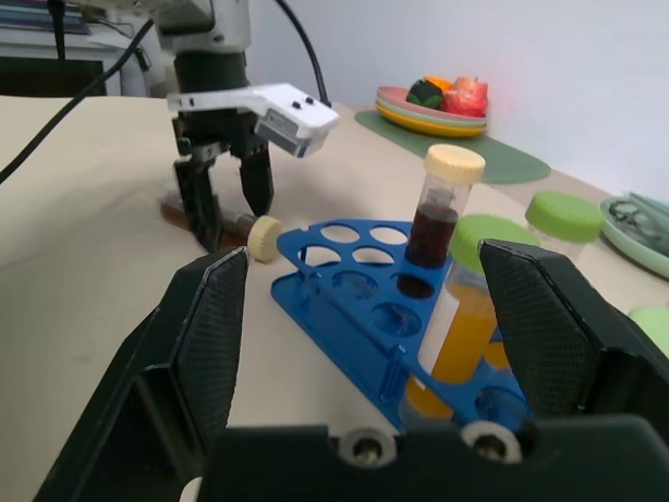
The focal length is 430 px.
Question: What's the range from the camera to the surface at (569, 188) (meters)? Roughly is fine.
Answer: 0.60

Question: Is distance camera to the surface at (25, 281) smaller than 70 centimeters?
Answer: Yes.

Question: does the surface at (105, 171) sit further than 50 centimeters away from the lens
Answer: No.

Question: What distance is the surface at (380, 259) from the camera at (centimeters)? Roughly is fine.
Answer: 33

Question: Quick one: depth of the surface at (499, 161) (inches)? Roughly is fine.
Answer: 25

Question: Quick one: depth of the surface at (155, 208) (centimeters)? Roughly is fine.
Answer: 37

